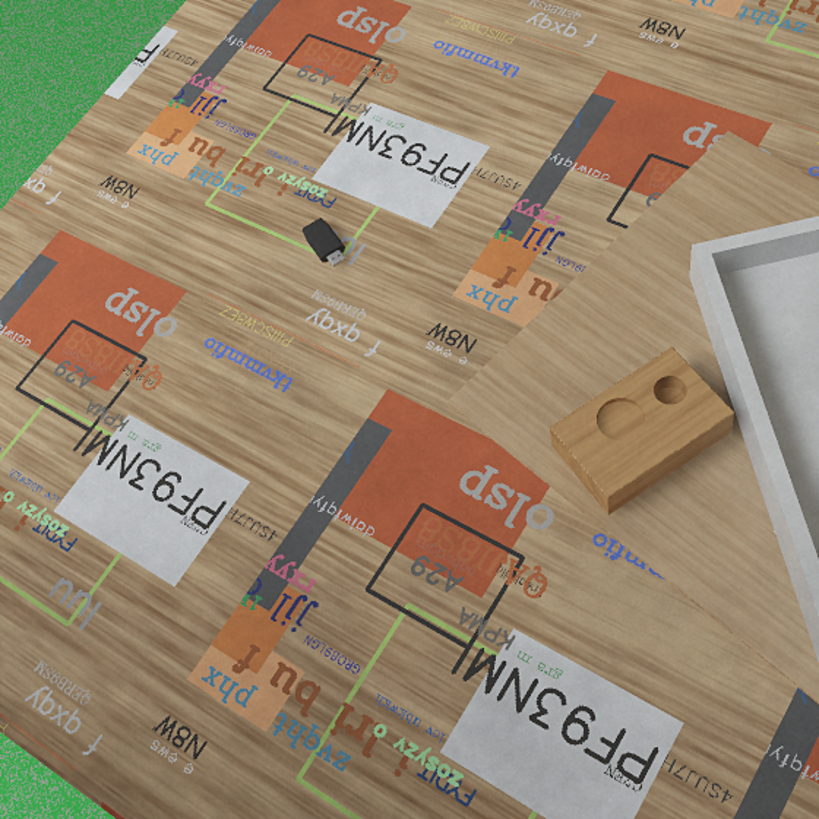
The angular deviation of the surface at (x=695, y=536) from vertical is 90°.
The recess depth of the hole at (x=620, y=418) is 0.3 cm.
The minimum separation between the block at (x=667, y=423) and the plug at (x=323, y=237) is 15.8 cm.
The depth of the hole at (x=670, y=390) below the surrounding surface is 1.0 cm.
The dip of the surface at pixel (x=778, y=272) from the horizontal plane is 0°.
